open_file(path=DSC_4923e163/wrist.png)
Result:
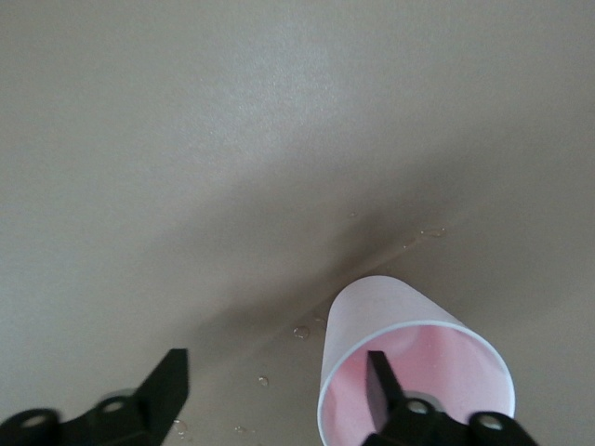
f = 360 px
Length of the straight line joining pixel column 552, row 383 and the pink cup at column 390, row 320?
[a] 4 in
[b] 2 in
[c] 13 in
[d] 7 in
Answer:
d
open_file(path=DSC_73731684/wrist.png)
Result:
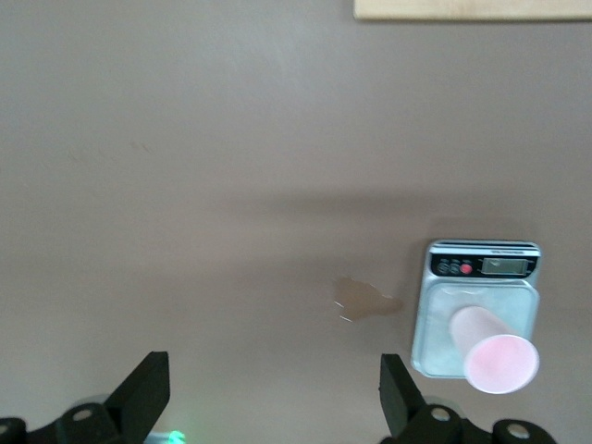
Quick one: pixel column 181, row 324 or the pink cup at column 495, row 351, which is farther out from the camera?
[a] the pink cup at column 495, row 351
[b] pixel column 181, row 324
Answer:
b
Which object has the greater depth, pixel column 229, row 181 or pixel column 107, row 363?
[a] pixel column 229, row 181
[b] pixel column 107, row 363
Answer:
b
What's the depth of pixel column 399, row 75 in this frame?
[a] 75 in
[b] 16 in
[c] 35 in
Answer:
b
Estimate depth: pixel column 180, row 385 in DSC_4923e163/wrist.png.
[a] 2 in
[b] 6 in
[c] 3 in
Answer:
b
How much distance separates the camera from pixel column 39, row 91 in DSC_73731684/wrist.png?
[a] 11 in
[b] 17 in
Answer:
b
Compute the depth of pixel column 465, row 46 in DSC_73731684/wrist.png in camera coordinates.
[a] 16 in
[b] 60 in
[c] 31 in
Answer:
a
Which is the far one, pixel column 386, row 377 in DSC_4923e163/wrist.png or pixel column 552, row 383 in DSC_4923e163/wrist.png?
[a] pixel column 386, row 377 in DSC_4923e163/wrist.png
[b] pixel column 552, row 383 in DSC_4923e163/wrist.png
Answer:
b
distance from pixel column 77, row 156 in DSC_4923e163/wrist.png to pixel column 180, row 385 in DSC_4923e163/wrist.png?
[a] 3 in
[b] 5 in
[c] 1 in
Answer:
b
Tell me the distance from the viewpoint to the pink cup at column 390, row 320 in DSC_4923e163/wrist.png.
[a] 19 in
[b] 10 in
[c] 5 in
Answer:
c
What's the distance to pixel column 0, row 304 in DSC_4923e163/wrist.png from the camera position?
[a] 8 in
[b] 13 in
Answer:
a
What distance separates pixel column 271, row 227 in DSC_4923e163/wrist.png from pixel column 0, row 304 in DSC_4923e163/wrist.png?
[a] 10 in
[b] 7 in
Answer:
b
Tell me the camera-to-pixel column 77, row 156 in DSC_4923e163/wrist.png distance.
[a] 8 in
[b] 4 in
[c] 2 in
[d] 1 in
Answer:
a
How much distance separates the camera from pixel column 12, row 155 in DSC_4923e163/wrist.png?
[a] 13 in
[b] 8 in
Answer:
b
